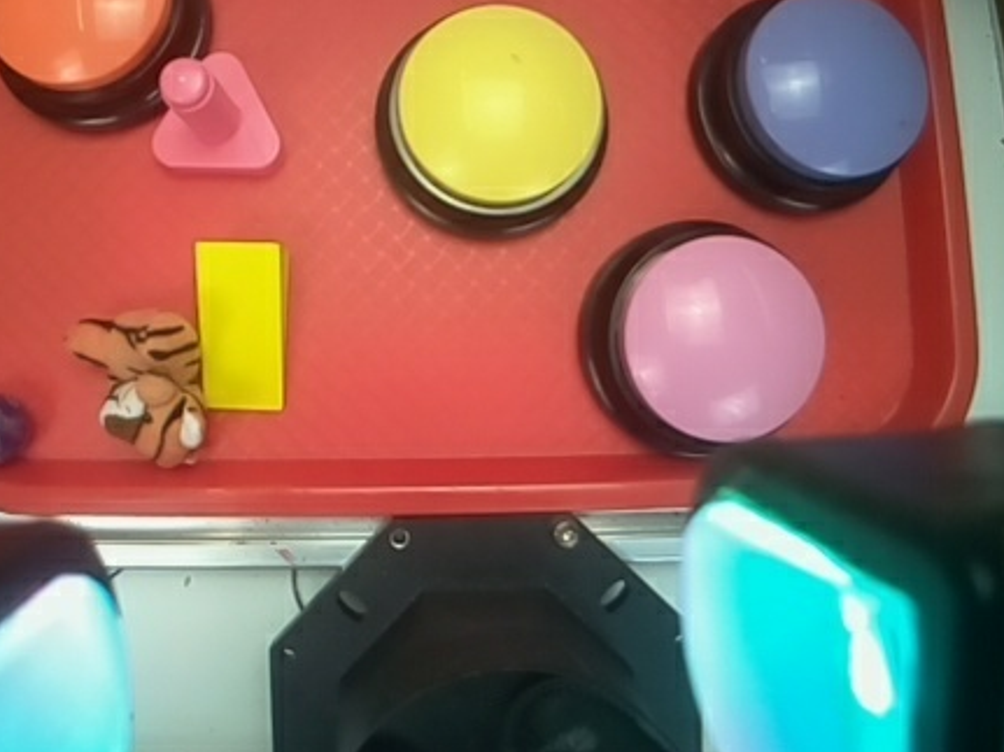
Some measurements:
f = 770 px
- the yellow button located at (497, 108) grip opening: 74 millimeters.
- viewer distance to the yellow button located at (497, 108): 264 millimeters.
